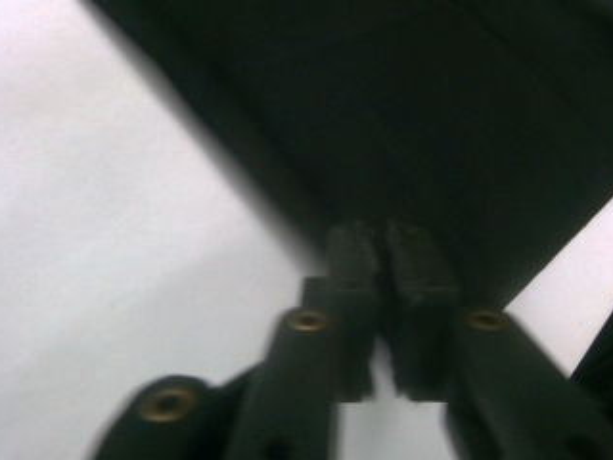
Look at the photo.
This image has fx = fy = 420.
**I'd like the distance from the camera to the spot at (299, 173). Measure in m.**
0.130

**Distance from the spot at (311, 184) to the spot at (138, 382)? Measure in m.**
0.075

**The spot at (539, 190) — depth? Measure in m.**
0.151

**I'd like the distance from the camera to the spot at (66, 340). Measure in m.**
0.120

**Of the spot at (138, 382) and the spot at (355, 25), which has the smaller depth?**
spot at (138, 382)

